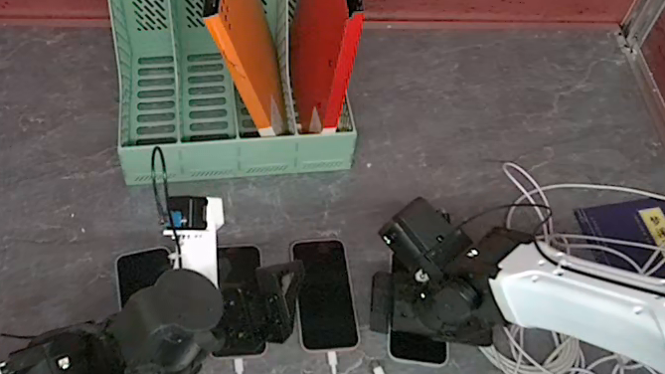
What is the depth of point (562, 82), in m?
1.163
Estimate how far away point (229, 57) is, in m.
0.863
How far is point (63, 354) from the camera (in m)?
0.555
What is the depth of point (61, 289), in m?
0.933
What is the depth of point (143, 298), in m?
0.541
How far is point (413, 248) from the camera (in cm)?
73.7
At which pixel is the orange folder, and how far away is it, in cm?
(238, 24), 85.8 cm
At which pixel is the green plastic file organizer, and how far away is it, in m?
(184, 114), 1.112 m
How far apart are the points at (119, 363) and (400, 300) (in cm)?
37.6
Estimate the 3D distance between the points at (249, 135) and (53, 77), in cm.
37.9
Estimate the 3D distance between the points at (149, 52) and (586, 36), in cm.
74.2
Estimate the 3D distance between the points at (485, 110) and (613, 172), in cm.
20.1
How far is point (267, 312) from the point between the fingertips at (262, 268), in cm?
9.8
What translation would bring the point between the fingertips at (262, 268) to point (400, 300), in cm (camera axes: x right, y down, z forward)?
15.6, 5.4, 6.7
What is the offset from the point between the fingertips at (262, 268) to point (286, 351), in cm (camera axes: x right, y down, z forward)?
2.9, 13.4, 13.1
